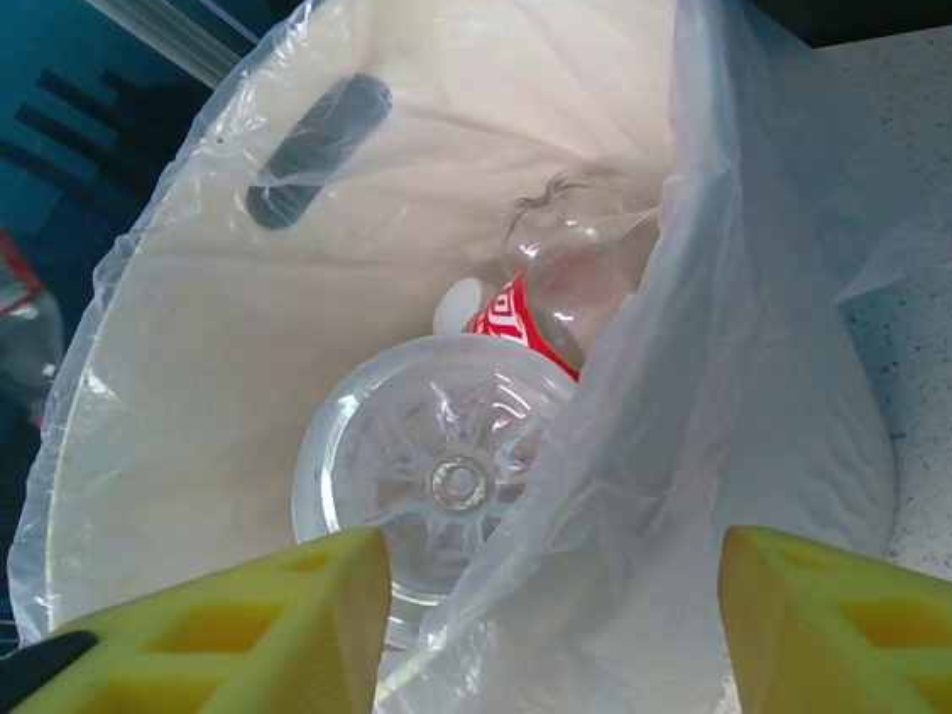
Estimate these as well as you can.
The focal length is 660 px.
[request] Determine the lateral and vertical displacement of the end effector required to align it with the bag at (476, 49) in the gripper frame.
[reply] 3.1 centimeters left, then 4.9 centimeters up
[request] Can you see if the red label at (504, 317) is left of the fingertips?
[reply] yes
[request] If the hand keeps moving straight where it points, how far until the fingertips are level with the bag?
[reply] 23.1 centimeters
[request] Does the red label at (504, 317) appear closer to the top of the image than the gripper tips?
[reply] yes
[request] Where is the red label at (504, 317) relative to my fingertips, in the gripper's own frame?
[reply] 1.7 centimeters left, then 4.1 centimeters down, then 16.0 centimeters forward
